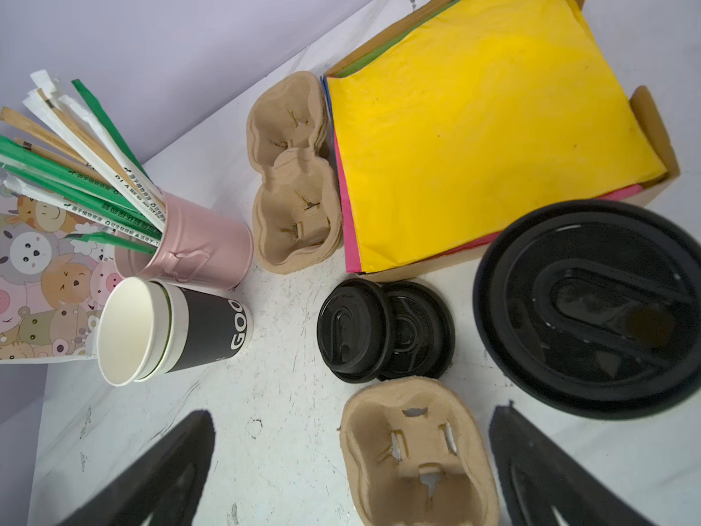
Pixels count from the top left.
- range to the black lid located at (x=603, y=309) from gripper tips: 11.0 cm
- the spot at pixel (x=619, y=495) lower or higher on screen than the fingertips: lower
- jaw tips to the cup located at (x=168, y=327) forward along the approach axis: 14.3 cm
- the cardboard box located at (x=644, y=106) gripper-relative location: 18.1 cm right, 8.4 cm up, 14.1 cm forward
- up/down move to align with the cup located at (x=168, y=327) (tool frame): 8.0 cm down
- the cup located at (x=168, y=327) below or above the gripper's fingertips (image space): above
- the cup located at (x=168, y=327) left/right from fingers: 16.1 cm left
